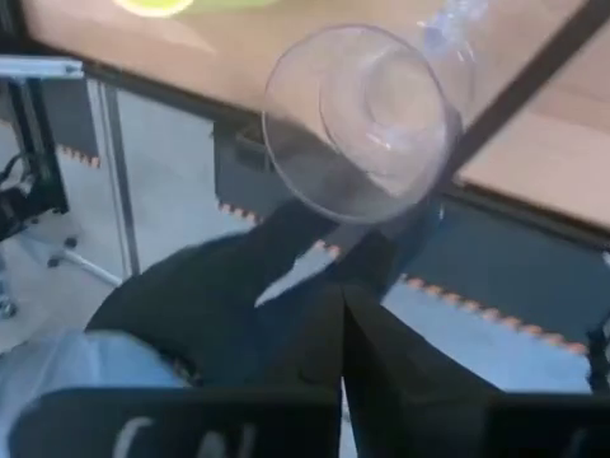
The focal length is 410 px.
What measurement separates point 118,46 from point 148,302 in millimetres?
362

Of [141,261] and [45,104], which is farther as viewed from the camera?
[141,261]

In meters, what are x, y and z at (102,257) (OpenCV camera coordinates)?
(-1.132, 0.159, 2.300)

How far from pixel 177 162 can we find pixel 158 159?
106 millimetres

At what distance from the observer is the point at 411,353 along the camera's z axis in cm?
6.8

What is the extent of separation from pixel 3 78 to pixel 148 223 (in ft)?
4.68

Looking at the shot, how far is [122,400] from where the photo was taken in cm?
3.4

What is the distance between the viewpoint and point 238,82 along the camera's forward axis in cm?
44.2

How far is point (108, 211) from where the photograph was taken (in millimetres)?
2063

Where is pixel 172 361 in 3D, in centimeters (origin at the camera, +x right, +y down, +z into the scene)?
(-18.5, 18.5, 57.5)

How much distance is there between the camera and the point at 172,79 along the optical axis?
484 mm

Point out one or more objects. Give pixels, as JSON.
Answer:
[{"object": "tumbler", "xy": [362, 121]}]

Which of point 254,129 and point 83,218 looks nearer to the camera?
point 254,129

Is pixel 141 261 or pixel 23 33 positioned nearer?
pixel 23 33

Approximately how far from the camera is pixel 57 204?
2.239ft

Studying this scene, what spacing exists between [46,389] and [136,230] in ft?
5.48

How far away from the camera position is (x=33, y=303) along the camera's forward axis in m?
3.00

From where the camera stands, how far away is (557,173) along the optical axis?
338mm
